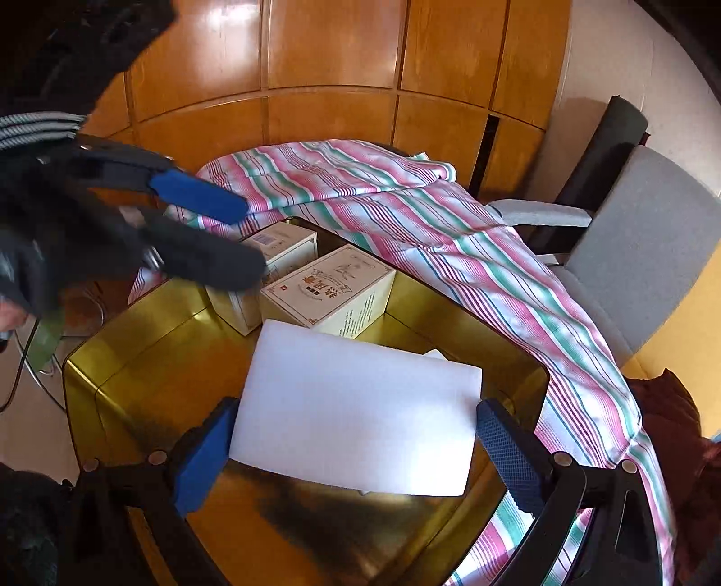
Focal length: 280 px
Input: Please report the distance between the lens and the spot at pixel <472, 114>. Measure in metres. Return JSON.
Output: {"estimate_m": 0.730}
Input: What's the range from the camera to the spot at pixel <178, 484>? Measure in metres. Return JSON.
Output: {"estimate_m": 0.056}
Input: I'd like the distance from the camera to the spot at pixel <403, 510>. Measure in metres. Return JSON.
Output: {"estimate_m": 0.143}
Input: is the spot at pixel <193, 221> behind the spot at pixel <583, 426> depth-wise
Return JSON.
Output: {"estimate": true}
Input: Judging from the image, how far is the spot at pixel <193, 221> from the spot at pixel <500, 254>? Measure in metres. Return JSON.
Output: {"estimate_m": 0.425}
Input: What's the depth of the spot at pixel <500, 254> in this frame? Measure in metres. Return JSON.
Output: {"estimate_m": 0.334}
